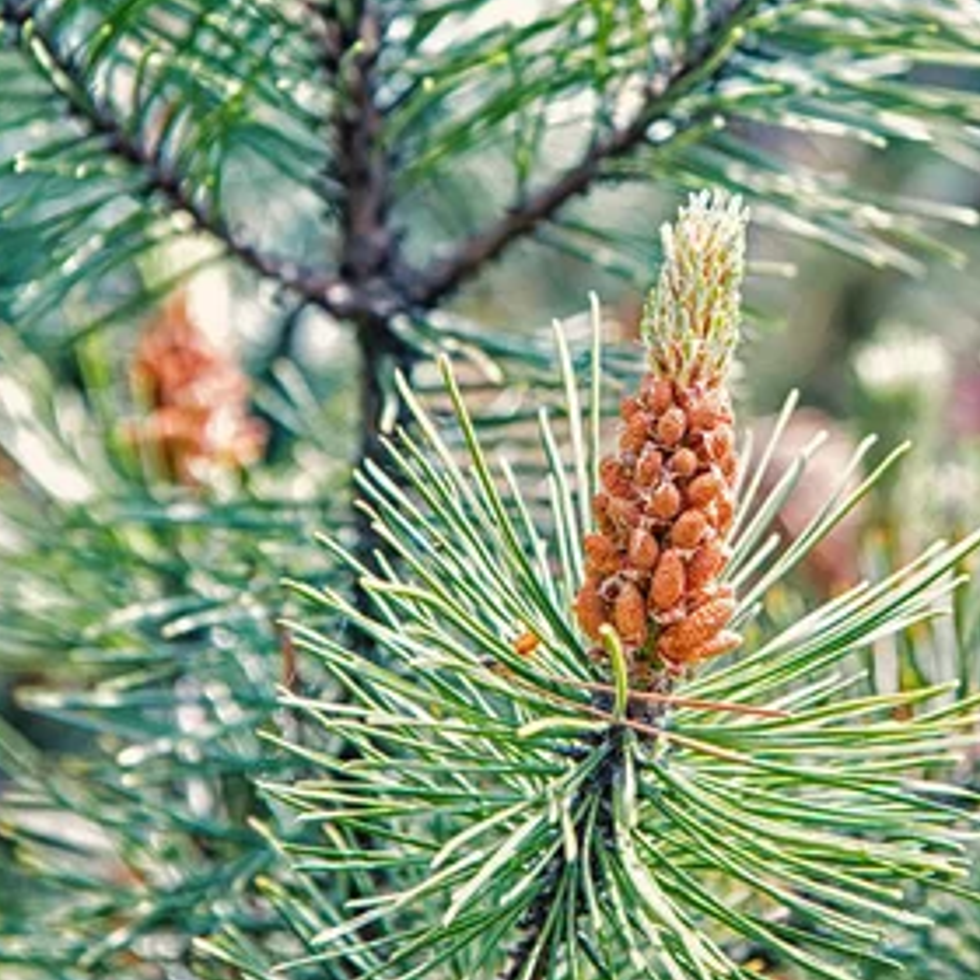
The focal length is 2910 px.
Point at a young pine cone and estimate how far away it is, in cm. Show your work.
Location: (673, 467)
Edge pixels: (645, 687), (708, 197)
Size in the image = √((708 - 645)² + (687 - 197)²) = 494 px
Physical size ≈ 5.9 cm
Distance from the camera = focal length · physical size / size in the image = 2910 · 5.9 / 494 = 34.8 cm
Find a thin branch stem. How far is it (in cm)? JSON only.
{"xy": [659, 92], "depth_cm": 41.8}
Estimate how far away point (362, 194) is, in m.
0.433
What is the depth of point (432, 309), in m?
0.439
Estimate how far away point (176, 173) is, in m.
0.414
